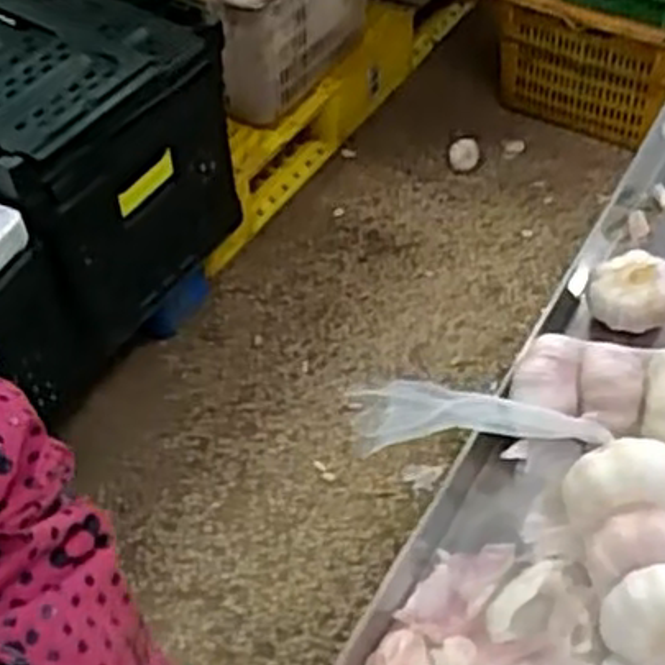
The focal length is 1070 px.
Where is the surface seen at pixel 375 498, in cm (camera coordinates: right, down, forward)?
(6.5, 25.5, 163.3)

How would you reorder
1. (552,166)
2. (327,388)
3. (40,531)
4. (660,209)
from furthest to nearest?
(552,166), (327,388), (660,209), (40,531)

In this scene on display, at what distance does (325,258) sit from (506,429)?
1.36m

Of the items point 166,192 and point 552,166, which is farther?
point 552,166

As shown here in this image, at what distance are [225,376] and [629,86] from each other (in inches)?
35.88

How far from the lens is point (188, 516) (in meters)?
1.63

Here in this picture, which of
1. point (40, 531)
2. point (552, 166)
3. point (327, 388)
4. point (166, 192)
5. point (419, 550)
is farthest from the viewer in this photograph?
point (552, 166)

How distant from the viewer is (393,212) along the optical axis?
6.674 ft

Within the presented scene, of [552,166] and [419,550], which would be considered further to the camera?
[552,166]

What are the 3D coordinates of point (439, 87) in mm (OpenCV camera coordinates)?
(218, -500, 2207)

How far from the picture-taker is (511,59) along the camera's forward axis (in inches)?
83.19

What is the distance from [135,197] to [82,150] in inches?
6.30

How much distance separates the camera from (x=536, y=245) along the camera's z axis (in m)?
1.97

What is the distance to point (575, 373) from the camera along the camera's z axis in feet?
2.03

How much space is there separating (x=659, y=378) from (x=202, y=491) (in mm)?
1140

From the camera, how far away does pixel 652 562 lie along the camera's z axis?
535 mm

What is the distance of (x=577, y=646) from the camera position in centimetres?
55.7

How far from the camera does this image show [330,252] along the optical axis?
196.2cm

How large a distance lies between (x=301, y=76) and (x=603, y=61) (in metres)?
0.55

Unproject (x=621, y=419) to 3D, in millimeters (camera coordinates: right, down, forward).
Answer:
(168, 51, 620)

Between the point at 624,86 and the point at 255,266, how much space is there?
0.76 metres

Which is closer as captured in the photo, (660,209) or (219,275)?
(660,209)

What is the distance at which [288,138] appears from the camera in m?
2.00
